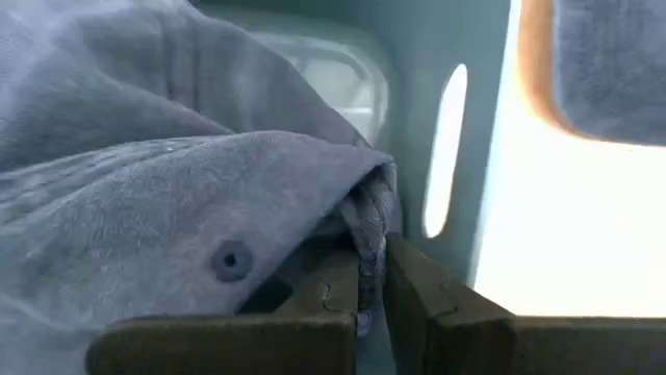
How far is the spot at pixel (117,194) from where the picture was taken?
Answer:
Around 8.4 cm
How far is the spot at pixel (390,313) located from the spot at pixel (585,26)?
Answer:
Around 21.7 cm
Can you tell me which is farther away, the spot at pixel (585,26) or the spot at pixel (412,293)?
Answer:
The spot at pixel (585,26)
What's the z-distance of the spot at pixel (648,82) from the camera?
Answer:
Around 19.6 cm
